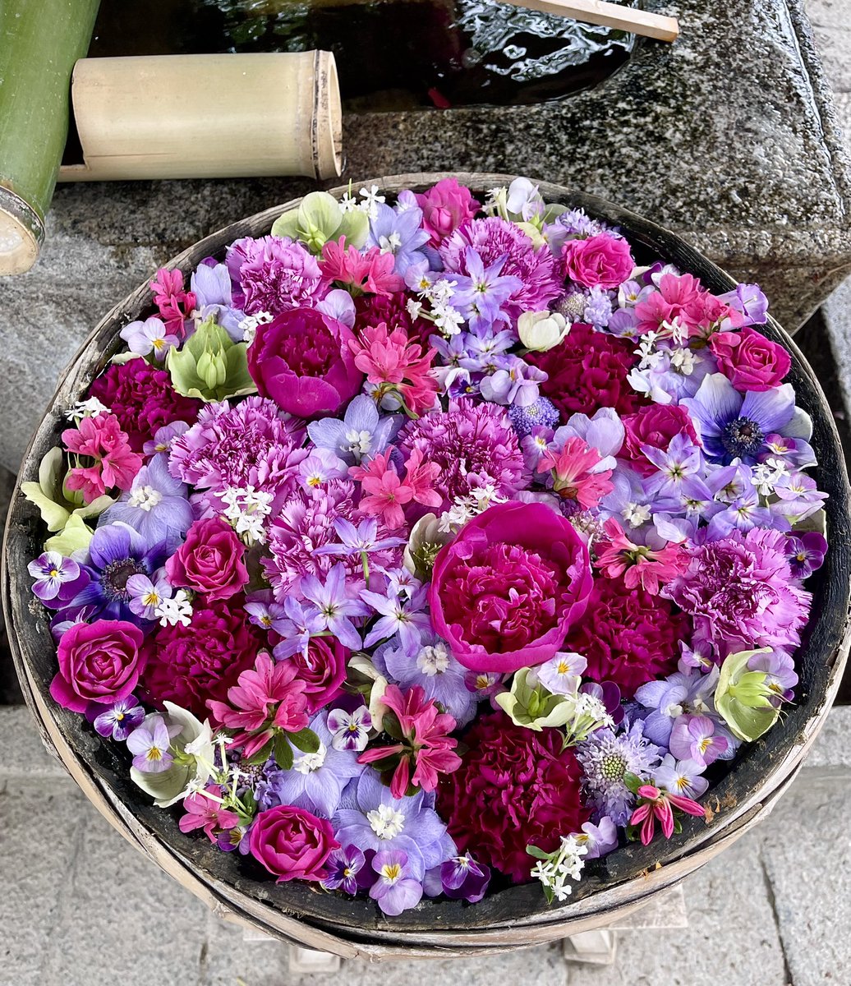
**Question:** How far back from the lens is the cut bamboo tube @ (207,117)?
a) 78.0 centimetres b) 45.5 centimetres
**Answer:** a) 78.0 centimetres

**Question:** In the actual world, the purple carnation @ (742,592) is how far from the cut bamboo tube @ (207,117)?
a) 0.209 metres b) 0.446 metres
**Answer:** b) 0.446 metres

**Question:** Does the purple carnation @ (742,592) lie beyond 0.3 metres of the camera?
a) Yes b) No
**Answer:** a) Yes

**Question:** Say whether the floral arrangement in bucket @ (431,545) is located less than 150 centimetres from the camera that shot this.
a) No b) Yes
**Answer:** b) Yes

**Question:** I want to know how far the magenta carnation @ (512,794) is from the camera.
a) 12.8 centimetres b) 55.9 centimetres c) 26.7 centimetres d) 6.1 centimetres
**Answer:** b) 55.9 centimetres

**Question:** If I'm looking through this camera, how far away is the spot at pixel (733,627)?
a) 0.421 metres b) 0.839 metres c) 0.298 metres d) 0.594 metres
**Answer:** d) 0.594 metres

